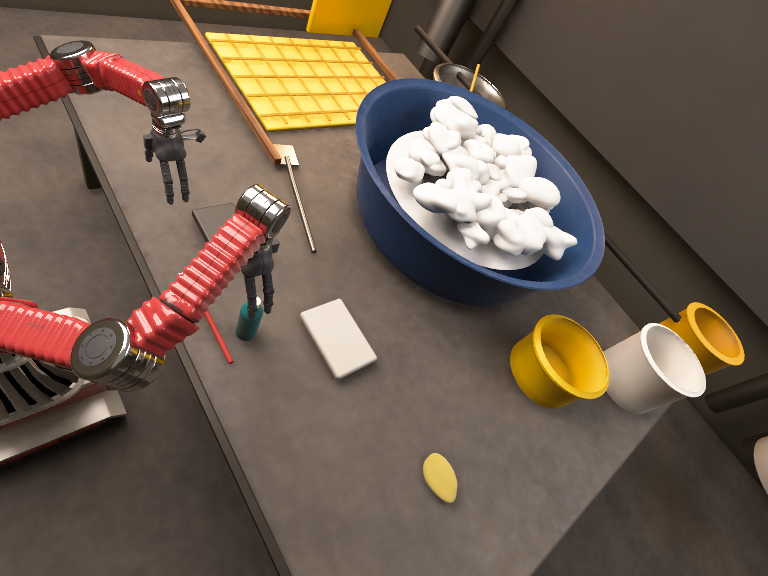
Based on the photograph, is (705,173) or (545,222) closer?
(545,222)

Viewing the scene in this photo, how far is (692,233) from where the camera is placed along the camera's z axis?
2504 mm

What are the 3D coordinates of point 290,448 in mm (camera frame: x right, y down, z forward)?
(-247, 424, 1121)

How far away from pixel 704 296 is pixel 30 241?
147.90 inches

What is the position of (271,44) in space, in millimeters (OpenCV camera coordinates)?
(-549, -1188, 2072)

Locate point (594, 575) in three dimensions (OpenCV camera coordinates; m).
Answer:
(1.009, 1.378, 2.035)

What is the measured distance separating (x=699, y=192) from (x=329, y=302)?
2.312m

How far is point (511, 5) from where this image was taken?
283.7 cm

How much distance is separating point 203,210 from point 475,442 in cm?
114.3

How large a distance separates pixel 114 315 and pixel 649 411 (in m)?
2.282

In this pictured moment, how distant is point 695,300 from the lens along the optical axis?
281.2cm

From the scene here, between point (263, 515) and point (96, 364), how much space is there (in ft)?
1.951

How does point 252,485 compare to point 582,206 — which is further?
point 582,206

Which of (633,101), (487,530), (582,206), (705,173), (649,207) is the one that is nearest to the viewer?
(487,530)

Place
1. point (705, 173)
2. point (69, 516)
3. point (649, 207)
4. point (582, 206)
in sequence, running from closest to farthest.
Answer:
1. point (69, 516)
2. point (582, 206)
3. point (705, 173)
4. point (649, 207)

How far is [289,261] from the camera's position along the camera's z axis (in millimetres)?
1447

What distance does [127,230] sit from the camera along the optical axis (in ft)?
4.161

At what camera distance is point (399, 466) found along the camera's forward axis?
3.966 ft

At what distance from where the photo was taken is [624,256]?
6.393 ft

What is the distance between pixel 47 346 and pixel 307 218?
3.325 ft

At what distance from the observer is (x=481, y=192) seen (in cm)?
161.3

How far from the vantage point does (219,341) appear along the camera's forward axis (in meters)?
1.188
